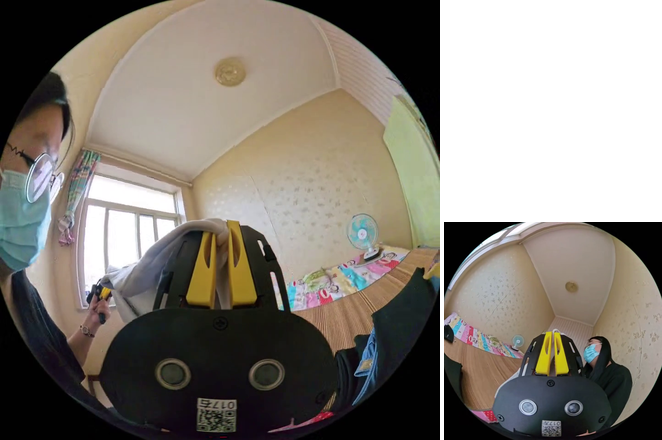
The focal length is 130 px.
Operator: is the camera less than 4 ft away from pixel column 300, row 124
Options: Yes | No
Robot: No
Operator: hey which is further back, pixel column 269, row 159 or pixel column 313, row 188
Options: pixel column 269, row 159 | pixel column 313, row 188
Robot: pixel column 269, row 159
Operator: What's the z-distance of pixel column 282, row 134 from the camera?
Options: 3 ft | 6 ft | 2 ft | 4 ft
Robot: 6 ft
Operator: Give me the range from the camera to pixel column 268, row 202.
Options: 7 ft | 4 ft | 24 ft | 13 ft
Robot: 7 ft
Operator: What's the z-distance of pixel column 286, row 256 from the camera?
Options: 3 ft | 6 ft
Robot: 6 ft
Operator: Depth to pixel column 271, row 239, please.
Options: 6 ft | 3 ft
Robot: 6 ft
Operator: distance from pixel column 269, row 159 to pixel column 300, row 124?
Options: 20 ft | 3 ft | 6 ft | 11 ft
Robot: 3 ft
